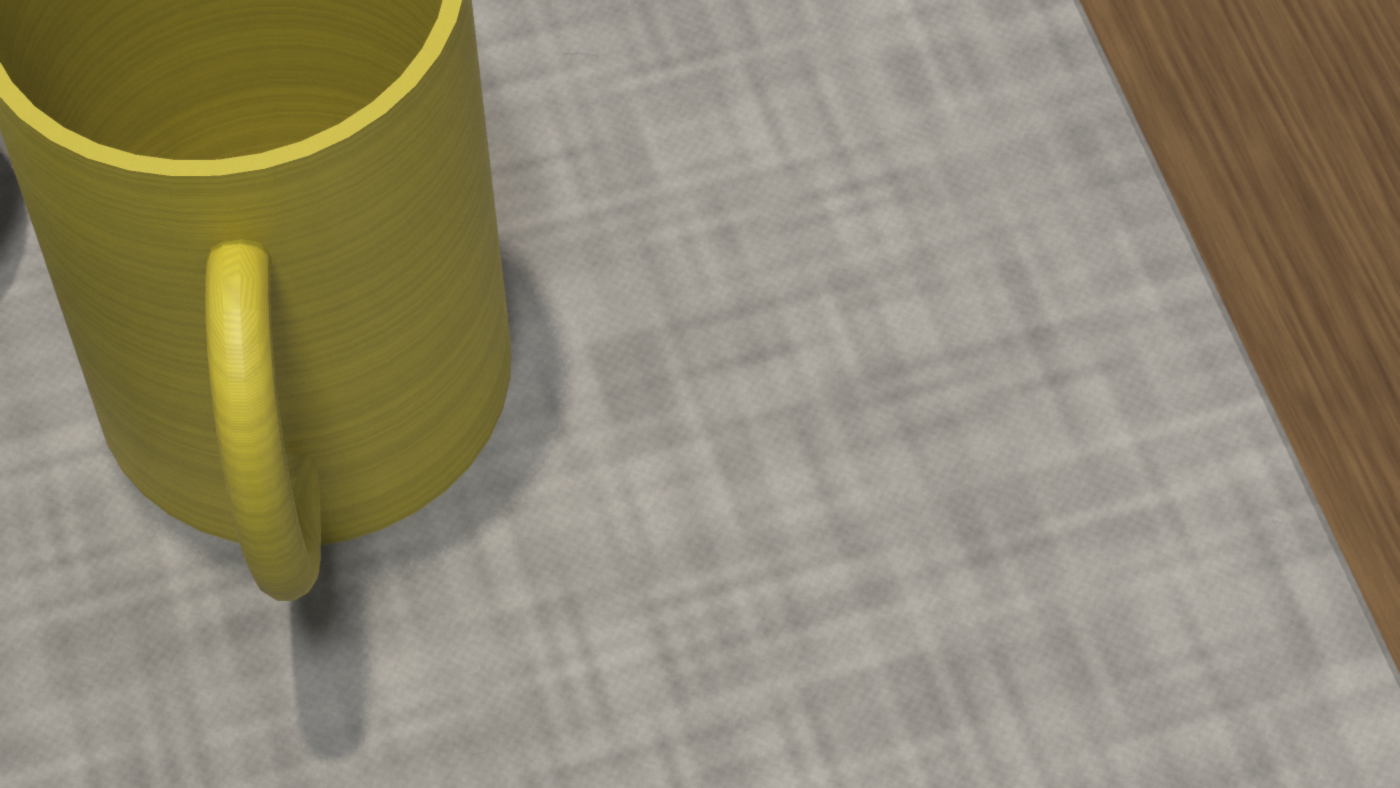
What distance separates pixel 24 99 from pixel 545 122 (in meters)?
0.158

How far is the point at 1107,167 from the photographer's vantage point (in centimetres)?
59.3

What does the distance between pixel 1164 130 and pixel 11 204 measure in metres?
0.971

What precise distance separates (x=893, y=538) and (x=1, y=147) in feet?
0.645

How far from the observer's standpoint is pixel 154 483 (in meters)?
0.545

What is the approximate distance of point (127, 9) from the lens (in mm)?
523

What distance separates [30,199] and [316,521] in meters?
0.076

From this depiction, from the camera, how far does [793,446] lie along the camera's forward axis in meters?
0.559

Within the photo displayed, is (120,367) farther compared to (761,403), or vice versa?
(761,403)

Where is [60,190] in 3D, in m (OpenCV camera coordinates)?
(-0.100, -0.032, 0.468)

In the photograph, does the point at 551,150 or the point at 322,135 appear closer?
the point at 322,135

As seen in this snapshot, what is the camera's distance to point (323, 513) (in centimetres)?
53.9

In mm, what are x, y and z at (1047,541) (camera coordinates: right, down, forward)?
(64, 27, 548)

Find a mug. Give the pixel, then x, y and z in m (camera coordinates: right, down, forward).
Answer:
(262, 240), at (-0.068, -0.024, 0.467)

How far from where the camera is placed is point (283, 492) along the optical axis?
46.8cm

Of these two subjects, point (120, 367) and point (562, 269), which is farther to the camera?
point (562, 269)

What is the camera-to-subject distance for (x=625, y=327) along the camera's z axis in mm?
574

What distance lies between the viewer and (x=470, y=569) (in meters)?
0.546
